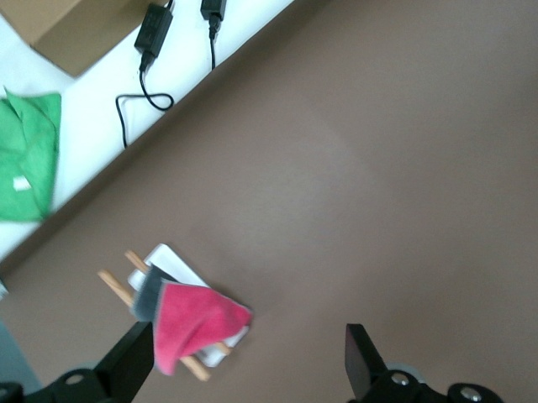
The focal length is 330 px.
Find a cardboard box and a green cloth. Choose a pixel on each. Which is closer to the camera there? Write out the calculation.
Cardboard box: at (76, 30), depth ~ 63.2 cm
Green cloth: at (30, 155), depth ~ 69.7 cm
Comparison: 63.2 < 69.7
Closer to the camera: cardboard box
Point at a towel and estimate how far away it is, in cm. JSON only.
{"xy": [188, 323], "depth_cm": 51.7}
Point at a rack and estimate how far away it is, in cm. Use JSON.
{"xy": [173, 264], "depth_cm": 63.9}
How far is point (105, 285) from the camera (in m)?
0.65
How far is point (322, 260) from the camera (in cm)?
61.2
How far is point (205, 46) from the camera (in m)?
0.69
